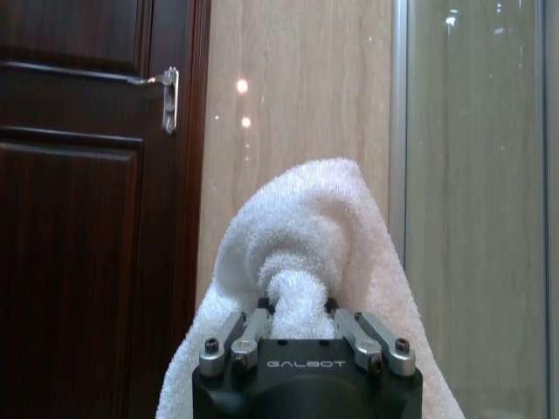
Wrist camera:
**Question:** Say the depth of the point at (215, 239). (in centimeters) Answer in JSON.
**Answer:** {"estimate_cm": 76}

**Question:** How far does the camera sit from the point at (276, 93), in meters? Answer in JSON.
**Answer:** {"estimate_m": 0.81}

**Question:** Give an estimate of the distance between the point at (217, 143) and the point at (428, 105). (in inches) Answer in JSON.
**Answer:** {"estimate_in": 24}

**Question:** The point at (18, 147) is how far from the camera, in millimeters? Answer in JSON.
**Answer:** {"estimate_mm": 734}

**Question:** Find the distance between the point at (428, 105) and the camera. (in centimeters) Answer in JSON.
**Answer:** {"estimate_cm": 83}

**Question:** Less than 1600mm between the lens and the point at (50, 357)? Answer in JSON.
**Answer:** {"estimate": true}

